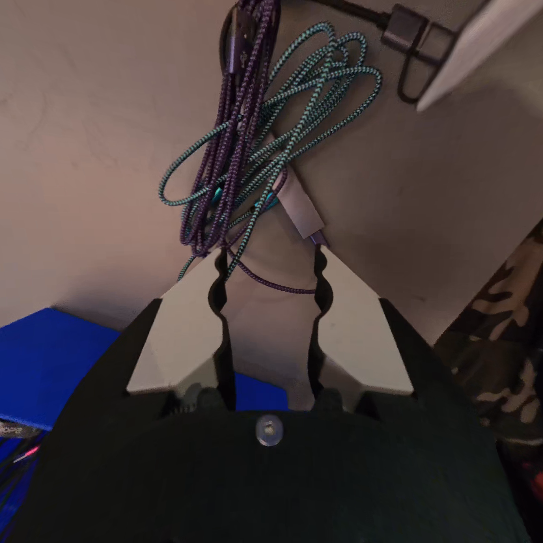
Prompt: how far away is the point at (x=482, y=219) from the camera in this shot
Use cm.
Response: 18.4 cm

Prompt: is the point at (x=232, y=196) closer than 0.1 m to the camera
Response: nope

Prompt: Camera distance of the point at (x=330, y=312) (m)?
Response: 0.084 m

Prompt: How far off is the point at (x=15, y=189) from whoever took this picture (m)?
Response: 0.186 m

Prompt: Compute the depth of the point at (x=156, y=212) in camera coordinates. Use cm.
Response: 19.0 cm

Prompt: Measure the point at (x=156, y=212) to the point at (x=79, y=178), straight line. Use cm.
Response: 6.2 cm

